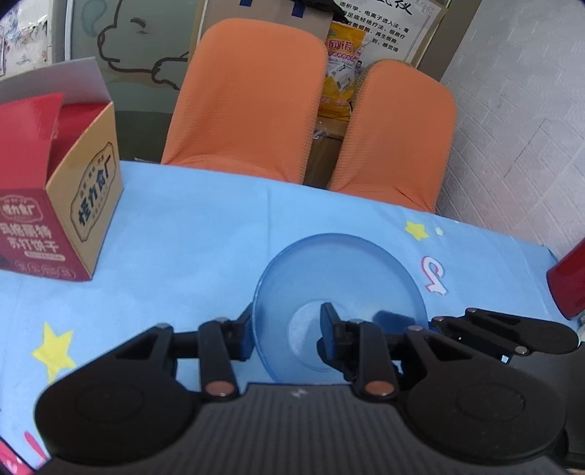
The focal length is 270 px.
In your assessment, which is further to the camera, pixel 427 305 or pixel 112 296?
pixel 427 305

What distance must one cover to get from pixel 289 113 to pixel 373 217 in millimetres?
418

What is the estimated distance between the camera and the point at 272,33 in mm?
517

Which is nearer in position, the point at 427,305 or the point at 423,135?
the point at 427,305

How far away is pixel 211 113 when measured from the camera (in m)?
0.614

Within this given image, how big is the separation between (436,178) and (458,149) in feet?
0.769

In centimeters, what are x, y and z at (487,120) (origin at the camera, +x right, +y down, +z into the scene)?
(66.1, -43.8, 72.9)

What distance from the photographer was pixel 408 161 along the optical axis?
771 millimetres

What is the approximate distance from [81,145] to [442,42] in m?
1.313

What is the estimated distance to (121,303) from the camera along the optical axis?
184 mm

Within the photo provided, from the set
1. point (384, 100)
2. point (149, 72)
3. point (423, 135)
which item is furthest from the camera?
point (149, 72)

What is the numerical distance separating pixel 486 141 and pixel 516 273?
1.991ft

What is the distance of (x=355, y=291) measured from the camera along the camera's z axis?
6.51 inches

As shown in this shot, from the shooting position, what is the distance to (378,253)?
0.526 feet

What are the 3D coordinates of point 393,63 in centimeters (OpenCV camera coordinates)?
(25.9, -51.0, 61.7)

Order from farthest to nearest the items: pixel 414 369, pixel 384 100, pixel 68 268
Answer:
1. pixel 384 100
2. pixel 68 268
3. pixel 414 369

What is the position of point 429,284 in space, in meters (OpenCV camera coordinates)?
(0.151, 0.049, 0.296)

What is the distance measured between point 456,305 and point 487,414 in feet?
0.944

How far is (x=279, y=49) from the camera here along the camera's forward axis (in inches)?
21.21

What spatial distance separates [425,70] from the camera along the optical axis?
95.9cm

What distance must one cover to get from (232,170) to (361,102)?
39.3cm

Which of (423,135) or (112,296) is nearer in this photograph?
(112,296)

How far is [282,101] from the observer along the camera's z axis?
0.604m
